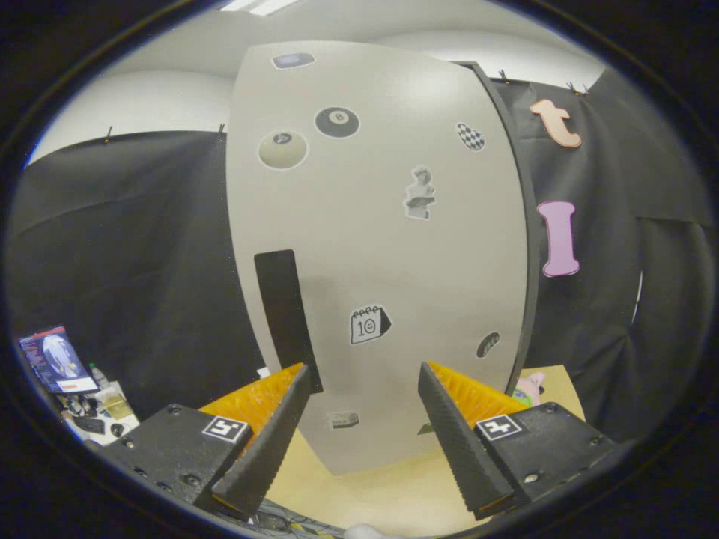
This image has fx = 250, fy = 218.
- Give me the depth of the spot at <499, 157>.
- Roughly 0.260 metres.
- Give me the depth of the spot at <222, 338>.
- Roughly 0.982 metres.
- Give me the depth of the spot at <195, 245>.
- Roughly 0.887 metres.
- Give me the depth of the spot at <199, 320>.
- Roughly 0.907 metres.
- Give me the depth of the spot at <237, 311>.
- Roughly 1.042 metres.
